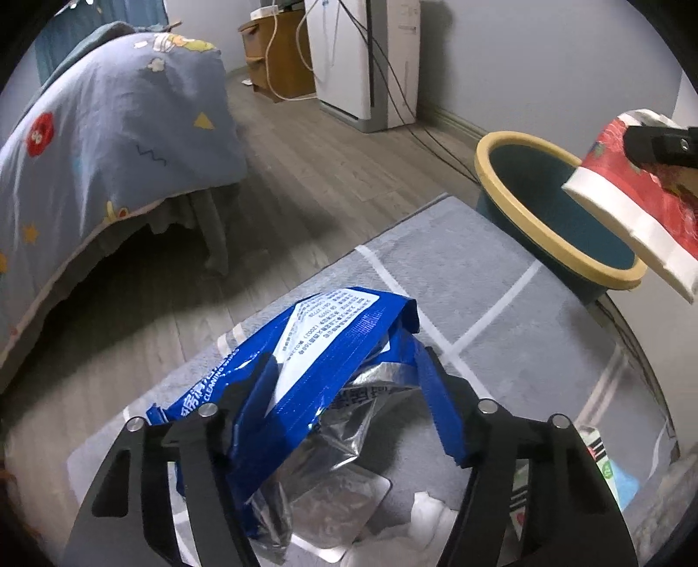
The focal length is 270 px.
**What is the distance between the camera and the crumpled blue wrapper at (314, 349) (inches)?**
The camera is 4.4 inches from the crumpled blue wrapper at (314, 349).

**How far does the camera sit from the surface at (212, 268) (inches)?**
Roughly 19.6 inches from the viewpoint.

**camera to the surface at (226, 410) distance pls
Measure in inches.**
The camera is 2.9 inches from the surface at (226, 410).

**Give me the depth of the surface at (300, 88). Measure in inches.**
42.5 inches from the camera.

**Which is the closer of the two, the surface at (492, 235) or the surface at (177, 341)?**
That's the surface at (492, 235).

**The surface at (315, 181): more than 62 inches from the lens or not?**
No.

